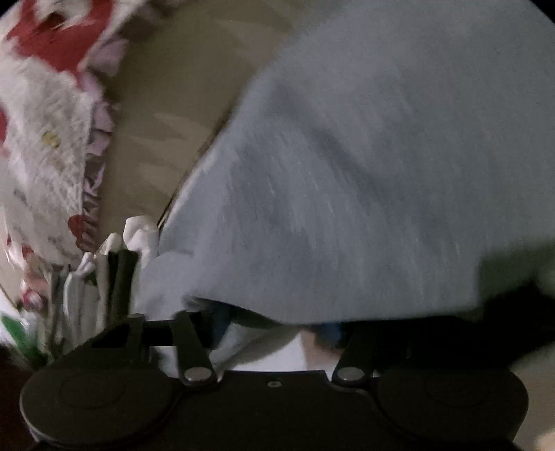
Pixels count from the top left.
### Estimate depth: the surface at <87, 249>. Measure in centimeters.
66.1 cm.

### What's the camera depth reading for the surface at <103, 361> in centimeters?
5.4 cm.

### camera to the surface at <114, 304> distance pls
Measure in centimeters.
41.1 cm.

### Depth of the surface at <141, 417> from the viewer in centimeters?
3.8 cm.

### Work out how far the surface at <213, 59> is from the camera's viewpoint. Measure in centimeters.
31.5 cm.

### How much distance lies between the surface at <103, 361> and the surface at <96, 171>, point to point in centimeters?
52.5 cm.

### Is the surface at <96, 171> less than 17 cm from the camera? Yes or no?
No.

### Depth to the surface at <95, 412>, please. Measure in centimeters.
3.5 cm.

